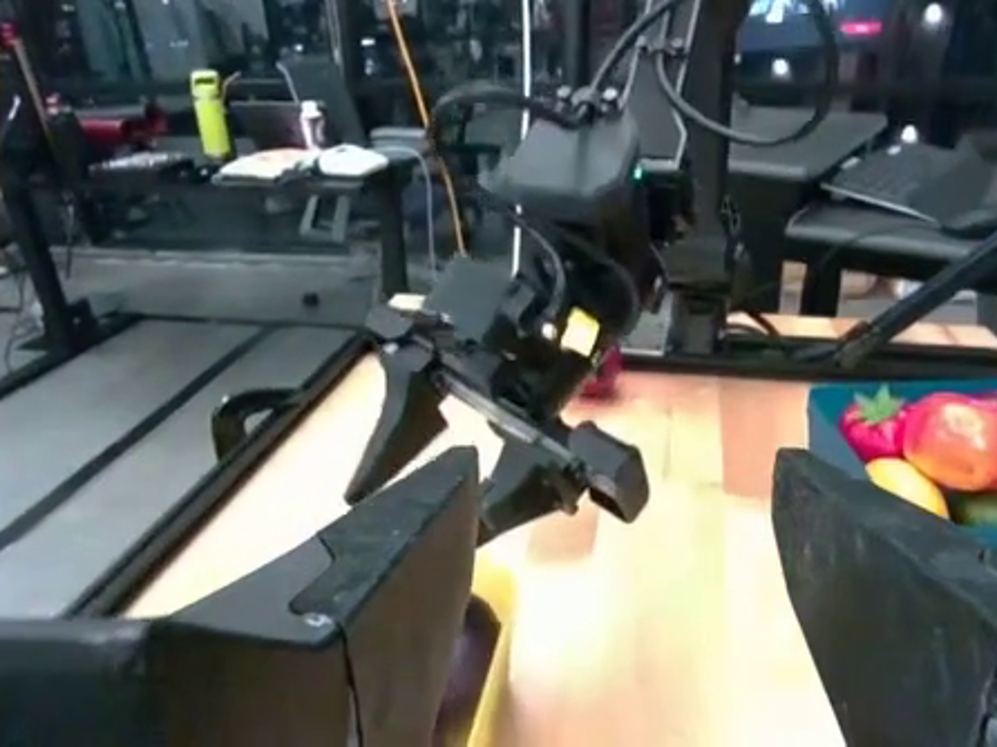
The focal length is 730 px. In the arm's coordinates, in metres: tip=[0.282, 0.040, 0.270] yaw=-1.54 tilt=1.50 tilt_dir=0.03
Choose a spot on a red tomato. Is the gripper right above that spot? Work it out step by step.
Red tomato: at (966, 437)
Going straight down, the gripper lands: below the picture
Error right in the picture ≈ 0.249 m
Error up in the picture ≈ 0.317 m
Picture right, in the arm's axes = (cos(yaw), sin(yaw)) = (cos(-1.54), sin(-1.54)) = (0.031, -1.000)
Picture up, in the arm's axes = (-sin(yaw), cos(yaw)) = (1.000, 0.031)
Move = error right * picture right + error up * picture up = 0.249 * (0.031, -1.000) + 0.317 * (1.000, 0.031) = (0.325, -0.239) m
New position = tip + move = (0.282, 0.040) + (0.325, -0.239) = (0.607, -0.199) m
Length of the move = sqrt(0.325^2 + (-0.239)^2) = 0.403 m
Lined up (within 0.02 m)? 0.403 >= 0.02, so no
